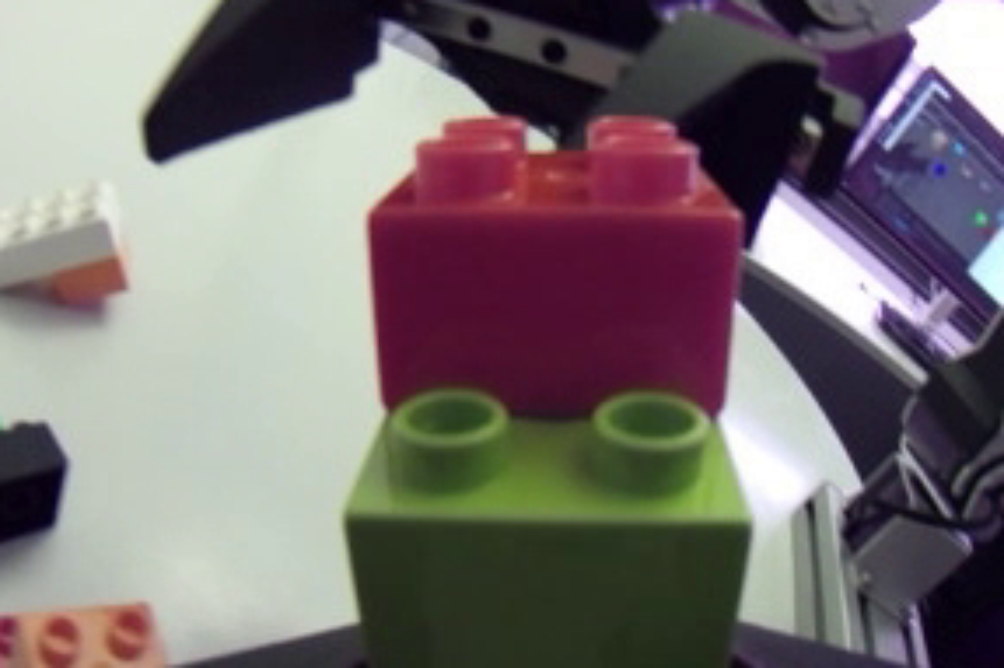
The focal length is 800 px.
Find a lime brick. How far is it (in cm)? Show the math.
Position in the image: (540, 529)
Endpoints: (347, 537), (746, 544)
Size in pixels = sqrt((746 - 347)^2 + (544 - 537)^2) = 399 px
Physical size ≈ 3.5 cm
Distance = focal length * physical size / size in pixels = 800 * 3.5 / 399 = 7.0 cm
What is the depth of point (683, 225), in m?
0.07
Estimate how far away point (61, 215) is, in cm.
27.5
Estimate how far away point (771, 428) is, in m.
0.67
